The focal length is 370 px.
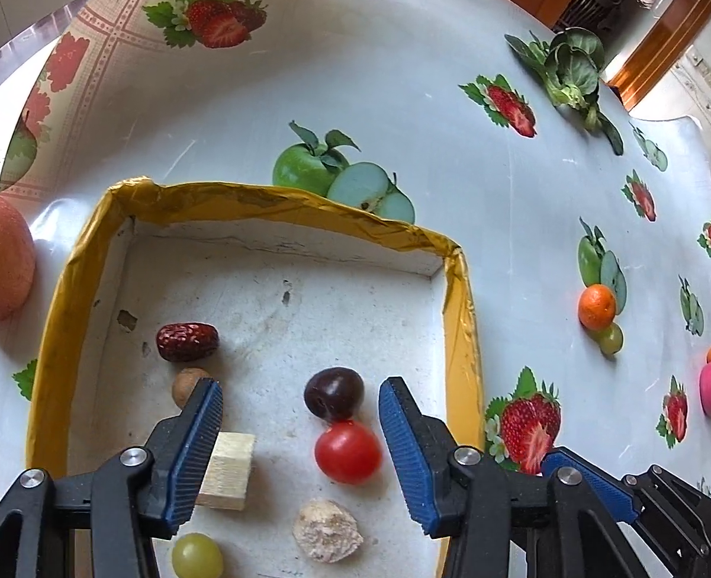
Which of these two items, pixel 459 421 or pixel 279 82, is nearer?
pixel 459 421

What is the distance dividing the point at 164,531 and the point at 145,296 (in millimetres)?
135

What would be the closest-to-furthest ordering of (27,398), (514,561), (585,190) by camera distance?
(27,398), (514,561), (585,190)

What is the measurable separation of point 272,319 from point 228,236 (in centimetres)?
5.0

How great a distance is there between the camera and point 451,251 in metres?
0.190

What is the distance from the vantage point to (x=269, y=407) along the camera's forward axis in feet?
0.550

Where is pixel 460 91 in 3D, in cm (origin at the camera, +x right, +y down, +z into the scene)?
(9.1, -15.9, 25.9)

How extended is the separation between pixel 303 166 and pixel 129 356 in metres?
0.147

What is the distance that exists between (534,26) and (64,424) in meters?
0.580

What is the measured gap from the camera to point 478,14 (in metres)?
0.301

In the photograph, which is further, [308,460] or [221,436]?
[308,460]

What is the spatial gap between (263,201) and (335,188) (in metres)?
0.062

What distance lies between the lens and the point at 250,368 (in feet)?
0.561

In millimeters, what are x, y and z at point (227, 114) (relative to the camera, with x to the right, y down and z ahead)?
(-78, -112, 202)

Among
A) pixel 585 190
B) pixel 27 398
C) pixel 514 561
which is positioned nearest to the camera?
pixel 27 398

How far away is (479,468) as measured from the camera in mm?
75

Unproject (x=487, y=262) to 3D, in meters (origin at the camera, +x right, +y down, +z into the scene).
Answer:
(0.091, -0.018, 0.237)

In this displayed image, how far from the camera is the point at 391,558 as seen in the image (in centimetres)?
15.4

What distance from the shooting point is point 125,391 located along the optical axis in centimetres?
14.5

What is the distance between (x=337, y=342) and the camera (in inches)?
7.45

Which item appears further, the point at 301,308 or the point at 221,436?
the point at 301,308

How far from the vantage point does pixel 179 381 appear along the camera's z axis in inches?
5.59

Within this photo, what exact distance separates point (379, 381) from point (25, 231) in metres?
0.210
